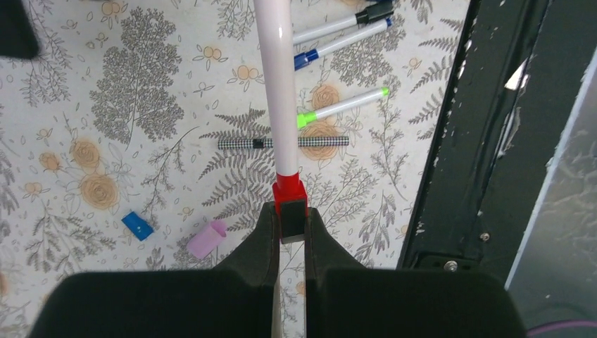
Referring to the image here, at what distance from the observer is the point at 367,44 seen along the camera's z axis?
281mm

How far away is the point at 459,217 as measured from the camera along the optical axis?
32.8cm

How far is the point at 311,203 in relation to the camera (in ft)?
1.061

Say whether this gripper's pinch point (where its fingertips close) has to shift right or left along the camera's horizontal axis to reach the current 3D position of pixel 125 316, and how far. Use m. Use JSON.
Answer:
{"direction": "left", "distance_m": 0.016}

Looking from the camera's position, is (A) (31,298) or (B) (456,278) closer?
(B) (456,278)

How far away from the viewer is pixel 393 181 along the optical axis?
1.045 ft

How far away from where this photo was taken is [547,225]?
33.1 cm

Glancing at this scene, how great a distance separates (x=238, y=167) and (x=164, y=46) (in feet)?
0.433

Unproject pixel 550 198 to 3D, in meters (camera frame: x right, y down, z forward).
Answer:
(0.270, 0.028, 0.322)

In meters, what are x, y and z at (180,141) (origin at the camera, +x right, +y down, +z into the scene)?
(-0.120, -0.031, 0.304)

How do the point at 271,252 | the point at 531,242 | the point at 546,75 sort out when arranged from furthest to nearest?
the point at 531,242
the point at 546,75
the point at 271,252

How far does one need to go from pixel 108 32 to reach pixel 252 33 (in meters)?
0.132

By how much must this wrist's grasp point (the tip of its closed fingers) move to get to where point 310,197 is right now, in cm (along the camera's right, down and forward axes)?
(1.3, 0.8, 17.3)

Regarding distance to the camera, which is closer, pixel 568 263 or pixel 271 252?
pixel 271 252

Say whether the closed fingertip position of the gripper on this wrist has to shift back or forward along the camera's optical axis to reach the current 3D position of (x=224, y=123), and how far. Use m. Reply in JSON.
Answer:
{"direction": "forward", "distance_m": 0.150}

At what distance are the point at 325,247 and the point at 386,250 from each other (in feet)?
0.897

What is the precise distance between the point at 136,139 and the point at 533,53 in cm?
39.4

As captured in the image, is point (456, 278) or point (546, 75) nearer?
point (456, 278)

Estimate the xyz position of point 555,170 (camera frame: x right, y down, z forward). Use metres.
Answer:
(0.267, -0.002, 0.313)

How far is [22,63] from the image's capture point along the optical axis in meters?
0.282

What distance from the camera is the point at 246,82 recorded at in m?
0.289

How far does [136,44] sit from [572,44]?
405 millimetres

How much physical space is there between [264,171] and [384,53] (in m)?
0.163

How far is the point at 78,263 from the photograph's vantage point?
340mm

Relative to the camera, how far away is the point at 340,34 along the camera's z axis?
279 mm

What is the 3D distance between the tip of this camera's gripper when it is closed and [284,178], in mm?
35

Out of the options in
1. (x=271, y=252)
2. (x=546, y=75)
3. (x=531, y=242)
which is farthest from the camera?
(x=531, y=242)
